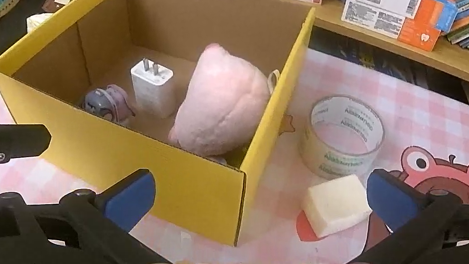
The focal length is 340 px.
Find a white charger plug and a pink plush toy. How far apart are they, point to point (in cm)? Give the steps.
White charger plug: pixel (152, 87), depth ≈ 32.9 cm
Pink plush toy: pixel (220, 107), depth ≈ 26.6 cm
Offset across the image ≈ 7.8 cm
Depth offset = 32.9 - 26.6 = 6.3 cm
Straight-line distance = √(offset across the image² + depth offset²) = √(7.8² + 6.3²) = 10.0 cm
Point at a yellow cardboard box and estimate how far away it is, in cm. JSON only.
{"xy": [124, 156], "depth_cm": 22.3}
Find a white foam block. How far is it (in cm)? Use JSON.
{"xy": [335, 205], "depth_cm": 27.7}
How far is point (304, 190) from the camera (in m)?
0.319
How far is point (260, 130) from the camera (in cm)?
21.2
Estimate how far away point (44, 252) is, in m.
0.053
